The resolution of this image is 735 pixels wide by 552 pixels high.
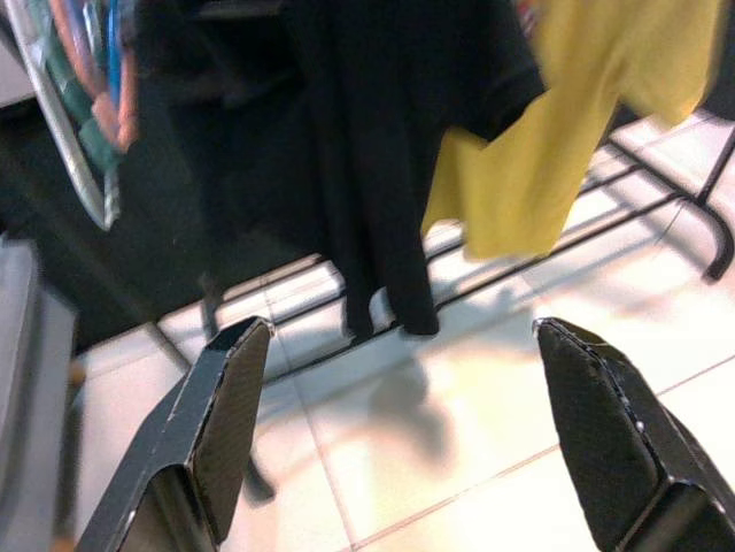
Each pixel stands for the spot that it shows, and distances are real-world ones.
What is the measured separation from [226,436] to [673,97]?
590 mm

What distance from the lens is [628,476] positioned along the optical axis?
7.3 centimetres

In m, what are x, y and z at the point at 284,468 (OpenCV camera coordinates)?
(-0.159, 0.350, 0.832)

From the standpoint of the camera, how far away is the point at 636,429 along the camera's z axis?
0.072 metres

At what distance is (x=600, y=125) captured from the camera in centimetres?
57.2

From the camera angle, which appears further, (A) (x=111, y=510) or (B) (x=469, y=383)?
(B) (x=469, y=383)

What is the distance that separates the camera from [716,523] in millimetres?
63

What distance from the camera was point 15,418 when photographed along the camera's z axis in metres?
0.719

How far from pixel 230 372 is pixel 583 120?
0.601 metres

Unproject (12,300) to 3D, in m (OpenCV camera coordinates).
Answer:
(-0.630, 0.049, 0.809)

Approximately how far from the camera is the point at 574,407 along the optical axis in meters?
0.092

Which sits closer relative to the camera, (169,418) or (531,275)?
(169,418)

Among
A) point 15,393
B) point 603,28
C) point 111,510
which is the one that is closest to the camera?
point 111,510

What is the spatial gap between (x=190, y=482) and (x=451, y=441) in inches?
31.60

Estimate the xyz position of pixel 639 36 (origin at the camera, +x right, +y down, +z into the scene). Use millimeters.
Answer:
(276, -245, 484)

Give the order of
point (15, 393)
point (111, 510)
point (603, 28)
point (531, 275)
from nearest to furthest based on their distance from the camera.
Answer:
point (111, 510)
point (603, 28)
point (15, 393)
point (531, 275)

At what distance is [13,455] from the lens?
0.711 meters

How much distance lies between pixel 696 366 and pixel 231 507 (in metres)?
0.949

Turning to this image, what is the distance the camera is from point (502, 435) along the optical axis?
80.1 centimetres

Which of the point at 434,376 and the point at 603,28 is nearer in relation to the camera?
the point at 603,28

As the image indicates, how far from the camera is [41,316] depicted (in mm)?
873

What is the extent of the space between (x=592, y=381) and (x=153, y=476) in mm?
74

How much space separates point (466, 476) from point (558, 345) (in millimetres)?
751
